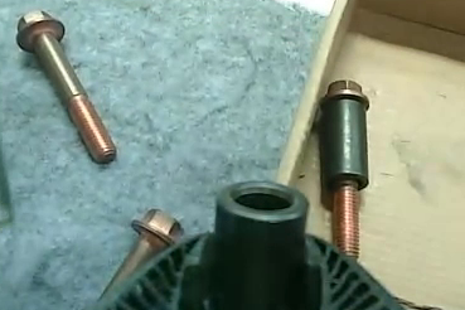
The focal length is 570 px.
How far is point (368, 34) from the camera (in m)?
0.272
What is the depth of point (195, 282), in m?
0.113
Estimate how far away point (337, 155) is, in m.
0.221
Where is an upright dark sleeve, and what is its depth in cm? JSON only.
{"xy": [261, 300], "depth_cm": 11.4}
